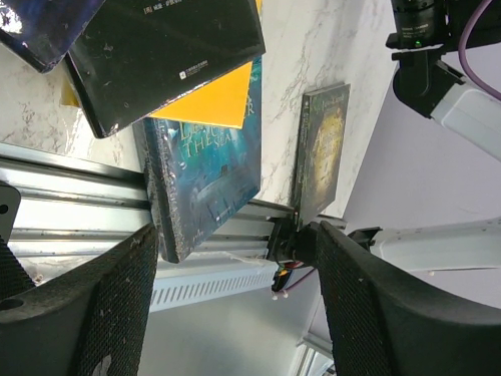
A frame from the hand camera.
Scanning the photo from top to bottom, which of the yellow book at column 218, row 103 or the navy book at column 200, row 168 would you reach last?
The navy book
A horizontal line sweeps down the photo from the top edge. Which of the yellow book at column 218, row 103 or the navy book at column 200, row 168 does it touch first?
The yellow book
